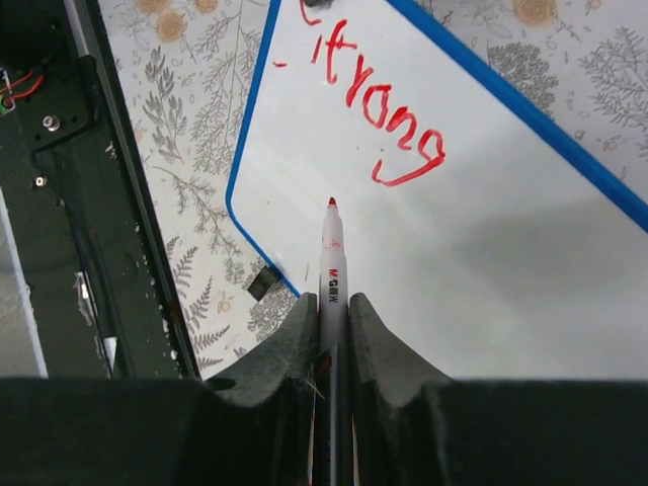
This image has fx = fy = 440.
Point column 462, row 304 is at a depth of 213 mm.
Point column 542, row 150 and point column 462, row 304 are 87 mm apart.
Along the camera's viewing axis, point column 485, row 294 is 199 mm out.
Looking at point column 542, row 150 and point column 165, row 33, the camera sits closer to point column 542, row 150.
The distance from the camera to point column 110, row 104 comes out to 405 mm.
